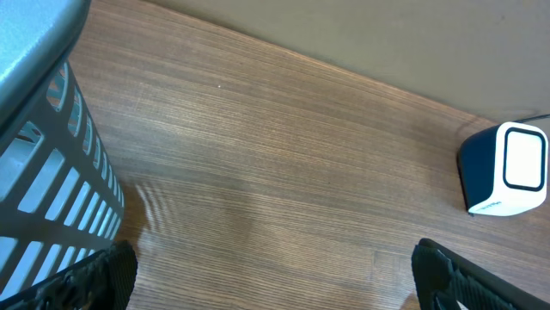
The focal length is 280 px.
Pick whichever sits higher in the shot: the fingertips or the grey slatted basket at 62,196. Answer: the grey slatted basket at 62,196
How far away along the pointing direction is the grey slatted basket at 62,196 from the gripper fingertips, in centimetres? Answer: 4.7
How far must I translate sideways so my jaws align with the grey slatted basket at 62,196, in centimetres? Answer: 10.9 left
